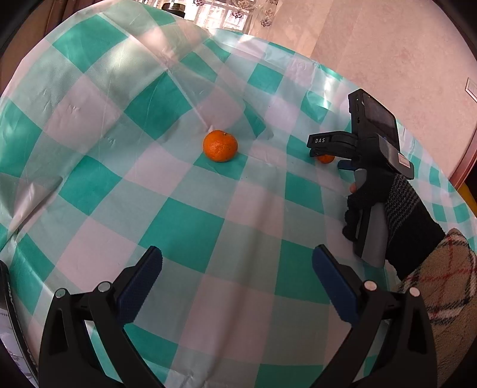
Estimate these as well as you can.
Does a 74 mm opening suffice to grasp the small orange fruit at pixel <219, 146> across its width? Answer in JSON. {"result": true}
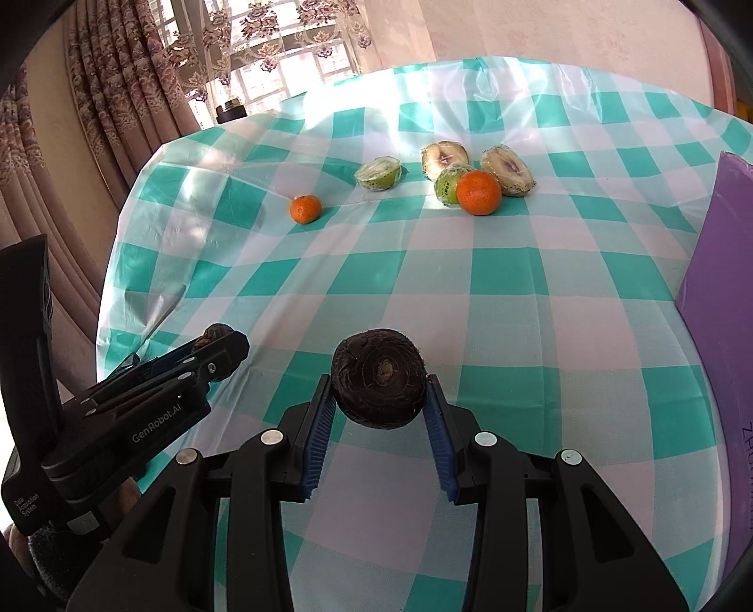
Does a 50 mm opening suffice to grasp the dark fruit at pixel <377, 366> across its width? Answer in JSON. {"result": true}
